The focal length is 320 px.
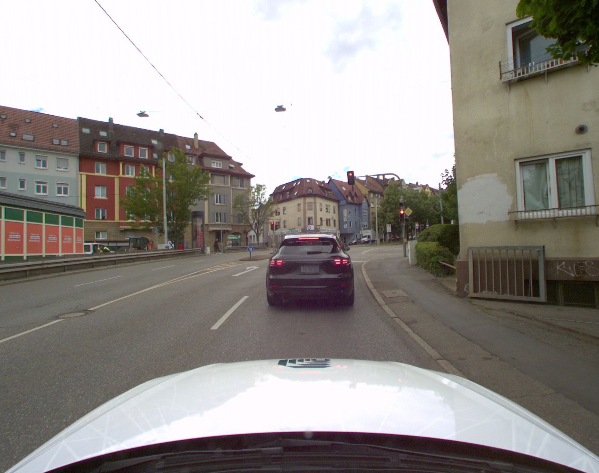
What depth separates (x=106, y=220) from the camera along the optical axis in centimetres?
4585

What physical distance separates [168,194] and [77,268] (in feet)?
57.9

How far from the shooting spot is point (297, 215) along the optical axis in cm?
7236

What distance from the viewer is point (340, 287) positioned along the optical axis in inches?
261

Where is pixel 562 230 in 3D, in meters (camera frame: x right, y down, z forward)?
(5.25, -0.12, 6.39)

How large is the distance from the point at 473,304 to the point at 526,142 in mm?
3538

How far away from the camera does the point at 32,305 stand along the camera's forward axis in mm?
7887

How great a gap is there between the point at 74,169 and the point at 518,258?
52.1 m

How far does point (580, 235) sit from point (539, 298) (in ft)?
4.68

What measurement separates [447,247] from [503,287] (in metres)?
3.51

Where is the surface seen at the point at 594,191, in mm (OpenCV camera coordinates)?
(5646, -859, 6130)

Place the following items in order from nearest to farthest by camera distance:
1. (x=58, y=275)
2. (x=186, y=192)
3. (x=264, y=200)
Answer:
1. (x=58, y=275)
2. (x=186, y=192)
3. (x=264, y=200)

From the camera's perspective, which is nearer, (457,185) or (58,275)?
(457,185)

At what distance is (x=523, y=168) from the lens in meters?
6.95

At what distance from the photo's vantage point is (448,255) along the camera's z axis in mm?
9881

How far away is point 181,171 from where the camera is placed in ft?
94.4

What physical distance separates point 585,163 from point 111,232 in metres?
51.6

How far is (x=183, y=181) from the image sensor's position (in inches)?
1128

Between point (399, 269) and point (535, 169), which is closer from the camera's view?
point (535, 169)

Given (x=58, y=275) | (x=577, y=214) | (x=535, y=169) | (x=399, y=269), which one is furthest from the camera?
(x=58, y=275)

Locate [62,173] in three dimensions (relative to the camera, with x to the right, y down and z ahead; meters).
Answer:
(-31.83, -8.34, 43.02)

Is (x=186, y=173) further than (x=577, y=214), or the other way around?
(x=186, y=173)

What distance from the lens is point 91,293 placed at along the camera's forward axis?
9555 mm
